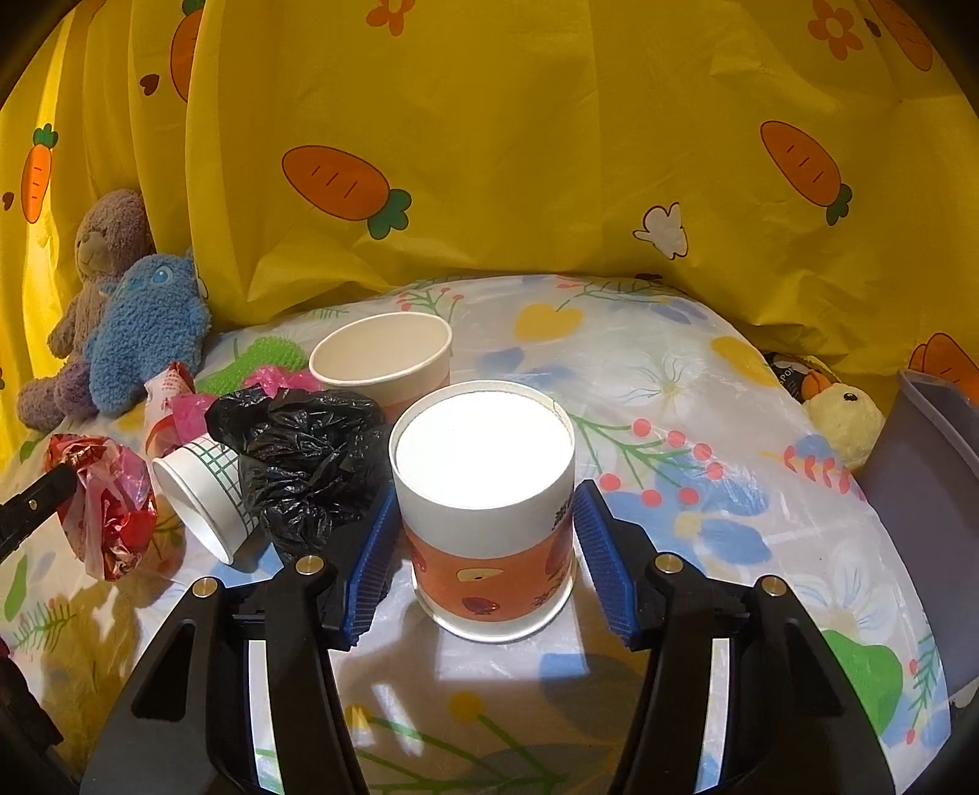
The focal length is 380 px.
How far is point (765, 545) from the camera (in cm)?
14.7
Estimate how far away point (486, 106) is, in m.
0.26
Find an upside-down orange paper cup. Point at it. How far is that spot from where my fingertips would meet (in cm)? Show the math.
Where the fingertips would meet: at (490, 505), depth ≈ 12.9 cm
Upside-down orange paper cup: at (490, 520), depth ≈ 8.7 cm
Ahead = object depth - fingertip depth = 8.7 - 12.9 = -4.2 cm
Right of the fingertips ≈ 0.0 cm
Down from the fingertips ≈ -0.8 cm
Straight-line distance = √(ahead² + right² + down²) = √((-4.2)² + 0.0² + (-0.8)²) = 4.3 cm
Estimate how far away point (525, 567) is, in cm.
10.1
